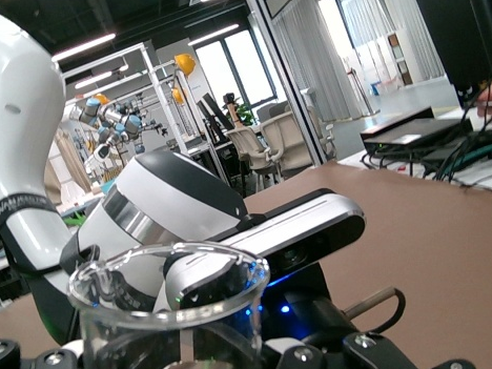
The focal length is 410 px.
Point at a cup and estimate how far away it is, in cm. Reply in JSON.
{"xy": [169, 314], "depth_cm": 9.2}
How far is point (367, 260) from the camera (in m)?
0.632
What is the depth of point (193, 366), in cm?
9.3
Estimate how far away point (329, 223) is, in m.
0.210
